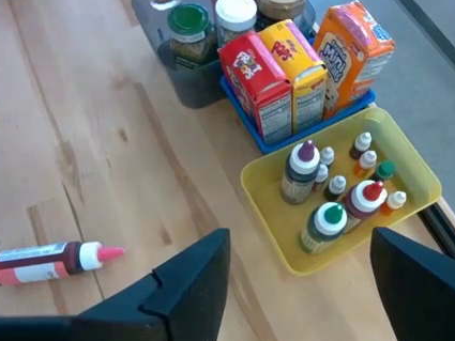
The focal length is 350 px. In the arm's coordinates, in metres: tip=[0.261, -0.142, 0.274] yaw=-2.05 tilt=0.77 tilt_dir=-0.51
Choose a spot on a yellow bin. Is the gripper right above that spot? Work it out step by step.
Yellow bin: pixel (283, 217)
Spot straight below the gripper: (276, 314)
Error right in the picture ≈ 0.008 m
Error up in the picture ≈ 0.107 m
Picture right, in the arm's axes = (cos(yaw), sin(yaw)) = (cos(-2.05), sin(-2.05)) = (-0.461, -0.887)
Picture up, in the arm's axes = (-sin(yaw), cos(yaw)) = (0.887, -0.461)
Move = error right * picture right + error up * picture up = 0.008 * (-0.461, -0.887) + 0.107 * (0.887, -0.461) = (0.091, -0.056) m
New position = tip + move = (0.261, -0.142) + (0.091, -0.056) = (0.352, -0.198) m
Length of the move = sqrt(0.091^2 + (-0.056)^2) = 0.107 m
Lined up (within 0.02 m)? 0.107 >= 0.02, so no
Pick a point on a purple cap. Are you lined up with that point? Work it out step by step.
Purple cap: pixel (306, 152)
Spot straight below the gripper: (276, 314)
Error right in the picture ≈ 0.025 m
Error up in the picture ≈ 0.132 m
Picture right, in the arm's axes = (cos(yaw), sin(yaw)) = (cos(-2.05), sin(-2.05)) = (-0.461, -0.887)
Picture up, in the arm's axes = (-sin(yaw), cos(yaw)) = (0.887, -0.461)
Move = error right * picture right + error up * picture up = 0.025 * (-0.461, -0.887) + 0.132 * (0.887, -0.461) = (0.106, -0.083) m
New position = tip + move = (0.261, -0.142) + (0.106, -0.083) = (0.367, -0.225) m
Length of the move = sqrt(0.106^2 + (-0.083)^2) = 0.135 m
Lined up (within 0.02 m)? 0.135 >= 0.02, so no
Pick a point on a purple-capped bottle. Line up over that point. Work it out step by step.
Purple-capped bottle: pixel (300, 174)
Spot straight below the gripper: (276, 314)
Error right in the picture ≈ 0.020 m
Error up in the picture ≈ 0.121 m
Picture right, in the arm's axes = (cos(yaw), sin(yaw)) = (cos(-2.05), sin(-2.05)) = (-0.461, -0.887)
Picture up, in the arm's axes = (-sin(yaw), cos(yaw)) = (0.887, -0.461)
Move = error right * picture right + error up * picture up = 0.020 * (-0.461, -0.887) + 0.121 * (0.887, -0.461) = (0.098, -0.074) m
New position = tip + move = (0.261, -0.142) + (0.098, -0.074) = (0.359, -0.216) m
Length of the move = sqrt(0.098^2 + (-0.074)^2) = 0.123 m
Already lined up (within 0.02 m)? 0.123 >= 0.02, so no
